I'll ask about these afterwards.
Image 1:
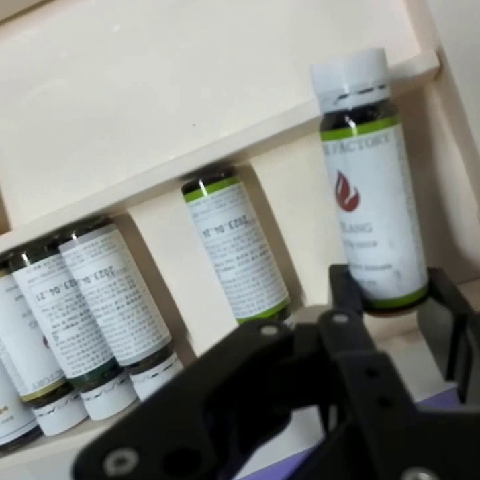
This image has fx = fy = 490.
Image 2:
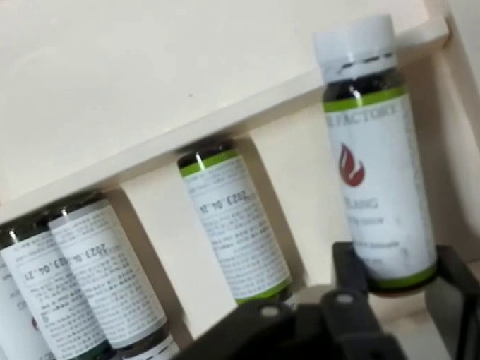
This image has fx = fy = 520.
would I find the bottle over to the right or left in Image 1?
right
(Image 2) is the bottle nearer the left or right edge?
right
